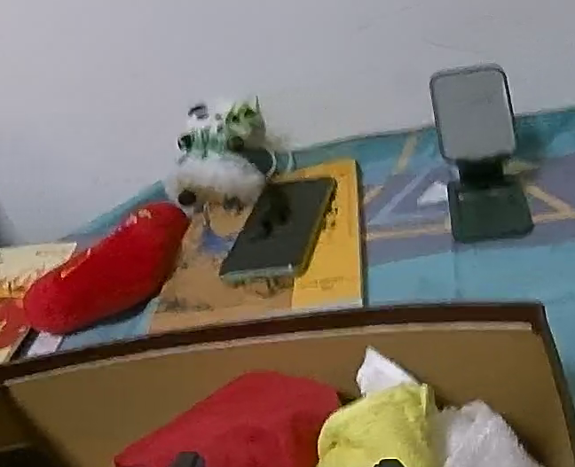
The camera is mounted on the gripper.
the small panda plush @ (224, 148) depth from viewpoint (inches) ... 25.4
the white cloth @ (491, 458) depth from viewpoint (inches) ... 10.0
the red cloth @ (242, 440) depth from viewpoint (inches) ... 10.4
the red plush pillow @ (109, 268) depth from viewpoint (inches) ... 22.2
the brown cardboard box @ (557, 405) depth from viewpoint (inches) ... 9.7
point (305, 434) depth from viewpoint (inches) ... 10.5
